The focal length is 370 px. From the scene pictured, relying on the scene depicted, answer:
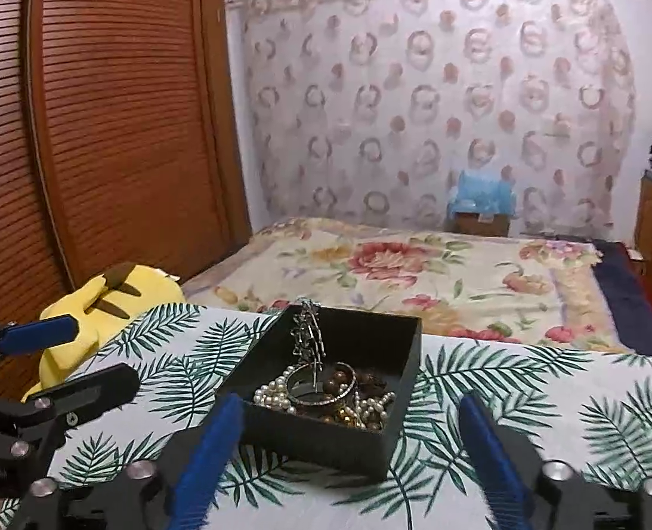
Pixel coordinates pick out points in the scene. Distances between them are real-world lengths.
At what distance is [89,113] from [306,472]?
1.040m

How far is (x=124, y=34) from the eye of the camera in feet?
2.772

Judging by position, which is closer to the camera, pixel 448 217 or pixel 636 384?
pixel 636 384

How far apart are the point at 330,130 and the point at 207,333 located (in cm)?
191.4

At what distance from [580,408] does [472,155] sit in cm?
190.5

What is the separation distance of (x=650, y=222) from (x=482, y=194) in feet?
3.280

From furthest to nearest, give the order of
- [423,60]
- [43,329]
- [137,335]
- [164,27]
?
[423,60]
[164,27]
[137,335]
[43,329]

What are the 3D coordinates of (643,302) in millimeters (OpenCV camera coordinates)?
(939, 82, 783)

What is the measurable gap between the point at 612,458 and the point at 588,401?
0.211 feet

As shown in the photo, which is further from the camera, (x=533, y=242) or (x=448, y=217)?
(x=448, y=217)

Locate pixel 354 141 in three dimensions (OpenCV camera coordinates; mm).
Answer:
(157, -731, 2088)

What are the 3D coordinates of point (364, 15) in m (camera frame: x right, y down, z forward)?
(0.192, -1.440, 1.750)

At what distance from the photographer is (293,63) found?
200.2 cm

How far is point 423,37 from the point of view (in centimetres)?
170.0

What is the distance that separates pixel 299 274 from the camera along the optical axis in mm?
1196

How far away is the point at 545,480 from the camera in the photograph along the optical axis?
60mm

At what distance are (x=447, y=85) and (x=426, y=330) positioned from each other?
60.84 inches

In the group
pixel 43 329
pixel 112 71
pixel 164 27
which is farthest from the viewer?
pixel 164 27

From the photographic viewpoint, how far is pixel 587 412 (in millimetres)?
232

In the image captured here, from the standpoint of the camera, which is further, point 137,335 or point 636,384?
point 137,335

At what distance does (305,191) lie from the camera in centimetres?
233.0

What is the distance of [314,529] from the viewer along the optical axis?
192mm

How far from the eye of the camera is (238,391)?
10.65 inches
